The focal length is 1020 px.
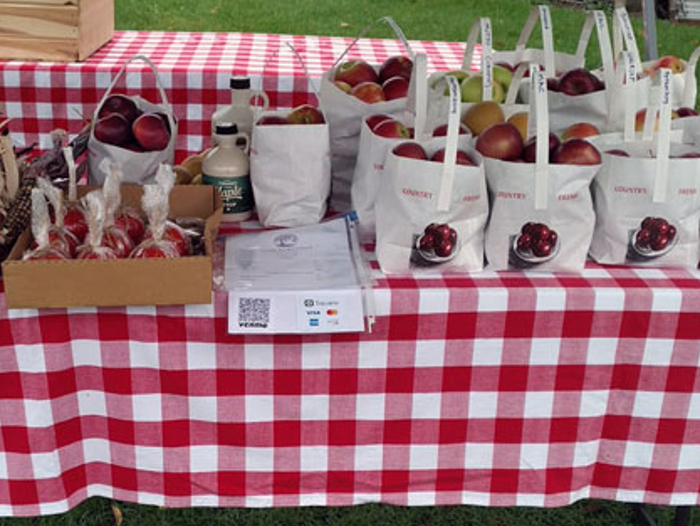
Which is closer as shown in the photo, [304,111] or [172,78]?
[304,111]

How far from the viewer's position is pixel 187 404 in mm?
2493

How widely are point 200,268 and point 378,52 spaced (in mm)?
4095

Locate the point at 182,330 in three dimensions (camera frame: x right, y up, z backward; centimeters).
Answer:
(-40, -16, -240)

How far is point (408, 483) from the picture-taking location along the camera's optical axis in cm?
263

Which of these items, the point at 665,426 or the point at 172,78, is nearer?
the point at 665,426

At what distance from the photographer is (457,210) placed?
7.96 feet

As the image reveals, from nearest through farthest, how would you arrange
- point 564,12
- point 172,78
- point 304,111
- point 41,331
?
point 41,331
point 304,111
point 172,78
point 564,12

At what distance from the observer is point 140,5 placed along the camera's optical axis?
39.3ft

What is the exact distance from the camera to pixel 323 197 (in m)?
2.79

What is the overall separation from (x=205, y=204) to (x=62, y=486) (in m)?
0.81

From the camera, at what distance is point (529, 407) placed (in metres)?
2.56

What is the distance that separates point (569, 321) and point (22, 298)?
127 cm

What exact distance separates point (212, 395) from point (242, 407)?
0.26ft

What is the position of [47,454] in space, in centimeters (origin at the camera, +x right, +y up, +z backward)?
(-75, -48, -252)

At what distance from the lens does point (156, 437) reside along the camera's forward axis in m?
2.53

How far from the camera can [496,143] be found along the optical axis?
250 cm

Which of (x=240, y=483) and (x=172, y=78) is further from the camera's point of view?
(x=172, y=78)

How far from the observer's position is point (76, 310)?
7.76 feet

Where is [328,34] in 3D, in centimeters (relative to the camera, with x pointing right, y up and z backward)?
(-23, 241, -1075)

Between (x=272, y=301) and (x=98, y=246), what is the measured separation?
1.35 ft

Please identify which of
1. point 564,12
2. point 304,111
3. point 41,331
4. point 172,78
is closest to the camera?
point 41,331

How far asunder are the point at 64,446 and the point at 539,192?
1.32 meters
